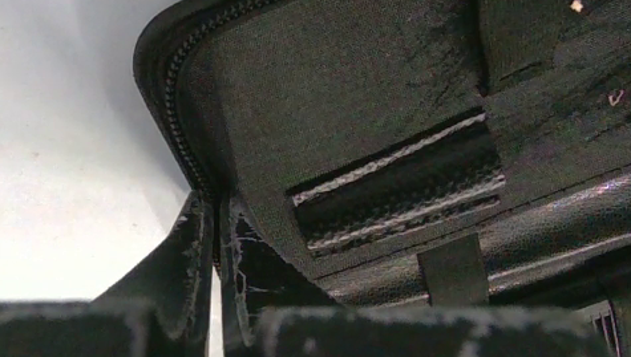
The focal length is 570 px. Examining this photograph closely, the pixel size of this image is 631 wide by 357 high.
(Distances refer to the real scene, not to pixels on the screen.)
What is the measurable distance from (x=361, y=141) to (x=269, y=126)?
25 mm

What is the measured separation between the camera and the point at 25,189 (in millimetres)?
140

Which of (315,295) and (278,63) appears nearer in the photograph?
(315,295)

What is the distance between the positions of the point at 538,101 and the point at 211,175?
85mm

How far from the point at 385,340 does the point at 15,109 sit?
122mm

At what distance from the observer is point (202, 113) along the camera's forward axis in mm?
133

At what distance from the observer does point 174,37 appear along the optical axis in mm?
121

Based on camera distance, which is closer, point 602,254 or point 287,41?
point 287,41

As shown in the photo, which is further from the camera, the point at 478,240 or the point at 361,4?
the point at 478,240

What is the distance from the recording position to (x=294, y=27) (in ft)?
0.415

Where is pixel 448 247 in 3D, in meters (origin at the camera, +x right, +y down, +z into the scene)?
(0.037, 0.020, 0.176)

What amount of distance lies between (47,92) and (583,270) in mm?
164

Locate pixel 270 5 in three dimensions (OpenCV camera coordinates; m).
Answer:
(-0.010, -0.038, 0.122)

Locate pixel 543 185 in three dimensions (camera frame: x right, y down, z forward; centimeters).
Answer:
(6.2, 0.1, 17.1)

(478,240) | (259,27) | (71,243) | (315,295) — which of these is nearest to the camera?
(315,295)

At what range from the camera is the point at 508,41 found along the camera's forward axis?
0.138 metres

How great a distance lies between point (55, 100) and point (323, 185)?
7.2cm

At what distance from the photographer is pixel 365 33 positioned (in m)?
0.132

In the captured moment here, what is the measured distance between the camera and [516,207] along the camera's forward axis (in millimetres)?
173

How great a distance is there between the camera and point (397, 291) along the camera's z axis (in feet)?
0.601

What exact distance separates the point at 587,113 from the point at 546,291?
6.1cm

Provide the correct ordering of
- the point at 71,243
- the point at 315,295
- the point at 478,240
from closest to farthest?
the point at 315,295
the point at 71,243
the point at 478,240

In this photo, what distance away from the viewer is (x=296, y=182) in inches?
6.01
